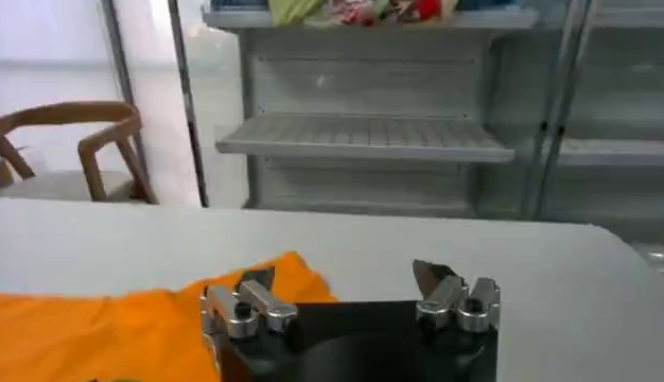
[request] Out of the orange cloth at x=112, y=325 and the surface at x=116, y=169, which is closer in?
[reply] The orange cloth at x=112, y=325
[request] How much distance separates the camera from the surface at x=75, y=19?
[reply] 1614 mm
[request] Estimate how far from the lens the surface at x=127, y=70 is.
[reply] 1670 mm
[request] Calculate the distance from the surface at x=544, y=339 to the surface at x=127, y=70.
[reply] 1918 mm
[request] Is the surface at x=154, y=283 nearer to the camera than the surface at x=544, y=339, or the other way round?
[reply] The surface at x=544, y=339
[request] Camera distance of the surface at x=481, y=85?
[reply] 1275 mm
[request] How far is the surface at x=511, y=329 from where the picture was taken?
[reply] 313 mm
